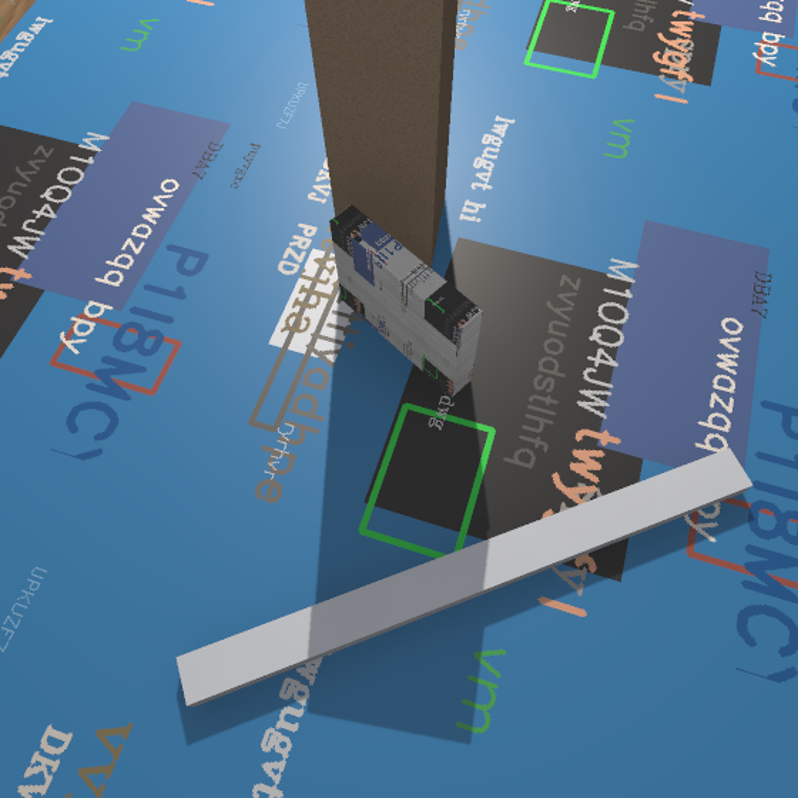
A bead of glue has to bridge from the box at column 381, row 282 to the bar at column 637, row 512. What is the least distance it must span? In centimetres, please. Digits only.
8.4

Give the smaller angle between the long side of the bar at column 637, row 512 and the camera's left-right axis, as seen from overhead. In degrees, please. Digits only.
20

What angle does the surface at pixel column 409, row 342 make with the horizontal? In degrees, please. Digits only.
90

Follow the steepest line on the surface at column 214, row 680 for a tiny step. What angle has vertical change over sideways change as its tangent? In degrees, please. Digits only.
0

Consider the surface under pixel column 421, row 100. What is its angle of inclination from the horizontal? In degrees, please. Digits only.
90

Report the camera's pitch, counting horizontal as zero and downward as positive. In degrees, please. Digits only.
64

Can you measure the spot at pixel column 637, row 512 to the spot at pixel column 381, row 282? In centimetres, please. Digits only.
17.5

